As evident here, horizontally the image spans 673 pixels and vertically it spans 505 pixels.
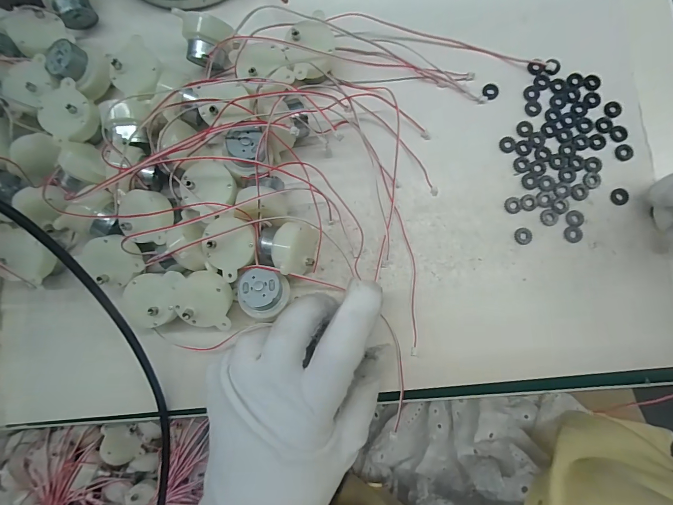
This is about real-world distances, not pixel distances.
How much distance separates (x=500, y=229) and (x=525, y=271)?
3.1 centimetres

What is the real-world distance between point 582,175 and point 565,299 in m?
0.08

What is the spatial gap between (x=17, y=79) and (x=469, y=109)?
0.966ft

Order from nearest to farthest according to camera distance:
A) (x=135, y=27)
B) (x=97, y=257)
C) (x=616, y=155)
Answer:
1. (x=97, y=257)
2. (x=616, y=155)
3. (x=135, y=27)

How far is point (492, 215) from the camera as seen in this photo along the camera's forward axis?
228 mm

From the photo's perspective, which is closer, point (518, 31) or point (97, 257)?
point (97, 257)

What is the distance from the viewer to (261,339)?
0.625ft

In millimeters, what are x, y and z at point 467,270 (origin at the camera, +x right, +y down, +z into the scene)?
(84, 12, 223)

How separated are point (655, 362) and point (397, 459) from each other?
0.690ft

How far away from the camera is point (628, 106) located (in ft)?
0.75

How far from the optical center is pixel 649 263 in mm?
219

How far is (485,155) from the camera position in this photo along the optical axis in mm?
232

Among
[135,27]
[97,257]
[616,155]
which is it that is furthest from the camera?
[135,27]

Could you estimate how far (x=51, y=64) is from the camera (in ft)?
0.74

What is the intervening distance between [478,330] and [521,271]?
1.81 inches

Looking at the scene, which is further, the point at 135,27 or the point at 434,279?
the point at 135,27

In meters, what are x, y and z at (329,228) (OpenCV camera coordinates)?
(-0.004, -0.016, 0.233)

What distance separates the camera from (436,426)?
314mm

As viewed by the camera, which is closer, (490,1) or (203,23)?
(203,23)

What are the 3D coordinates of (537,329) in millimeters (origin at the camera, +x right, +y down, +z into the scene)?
(127, 49, 220)

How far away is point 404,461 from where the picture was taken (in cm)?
31.1

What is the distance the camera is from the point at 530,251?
22.3 cm

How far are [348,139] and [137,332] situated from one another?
0.589ft
